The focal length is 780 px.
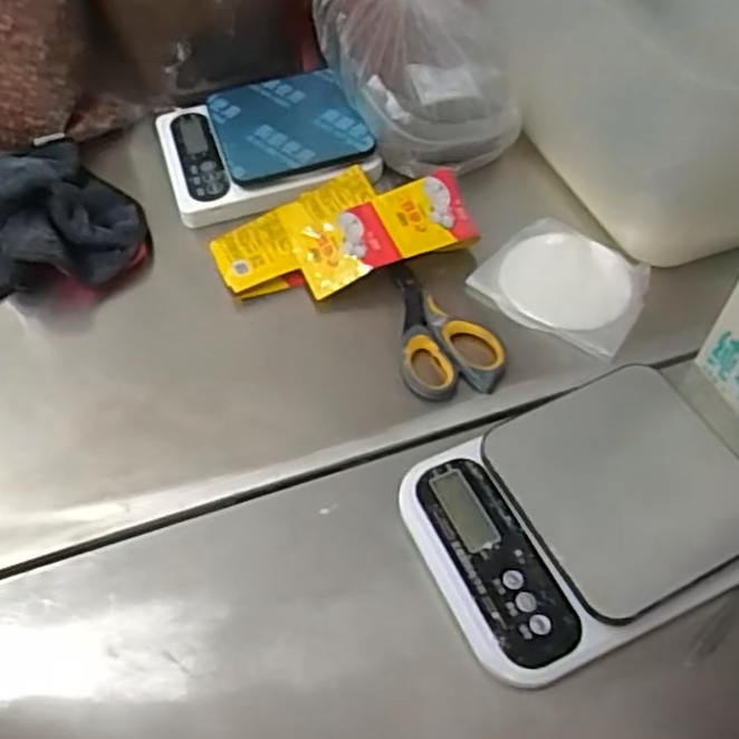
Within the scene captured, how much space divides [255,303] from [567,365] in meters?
0.241

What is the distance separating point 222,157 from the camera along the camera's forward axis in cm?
65.0

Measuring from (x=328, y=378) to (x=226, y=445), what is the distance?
0.088 meters

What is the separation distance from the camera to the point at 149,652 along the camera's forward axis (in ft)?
1.494

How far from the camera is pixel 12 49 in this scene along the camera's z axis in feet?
2.024

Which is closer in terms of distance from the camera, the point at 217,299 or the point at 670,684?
the point at 670,684

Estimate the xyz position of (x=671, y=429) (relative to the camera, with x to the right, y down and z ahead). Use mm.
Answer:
(252, 50, 652)

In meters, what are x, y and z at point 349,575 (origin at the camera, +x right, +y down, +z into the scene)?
(-0.012, 0.126, 0.478)

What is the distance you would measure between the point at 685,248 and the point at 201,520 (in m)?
0.403

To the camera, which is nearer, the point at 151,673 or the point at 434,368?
the point at 151,673

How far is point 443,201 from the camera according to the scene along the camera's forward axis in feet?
1.970

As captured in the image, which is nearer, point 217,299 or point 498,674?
point 498,674

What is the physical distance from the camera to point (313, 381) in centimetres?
55.8

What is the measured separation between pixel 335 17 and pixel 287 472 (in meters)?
0.383

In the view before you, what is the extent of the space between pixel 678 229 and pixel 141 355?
16.04 inches

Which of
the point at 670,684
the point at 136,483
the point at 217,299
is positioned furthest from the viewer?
the point at 217,299

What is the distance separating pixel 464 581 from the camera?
1.476 feet

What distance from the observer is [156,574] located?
478 millimetres

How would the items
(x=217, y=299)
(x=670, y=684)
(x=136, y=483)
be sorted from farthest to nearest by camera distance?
(x=217, y=299) → (x=136, y=483) → (x=670, y=684)

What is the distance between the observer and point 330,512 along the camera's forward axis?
1.636 feet

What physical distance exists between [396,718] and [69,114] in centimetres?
54.5

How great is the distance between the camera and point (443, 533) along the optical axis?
0.468 meters

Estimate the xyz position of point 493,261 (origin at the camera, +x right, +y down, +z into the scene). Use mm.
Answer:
(96, -83, 602)
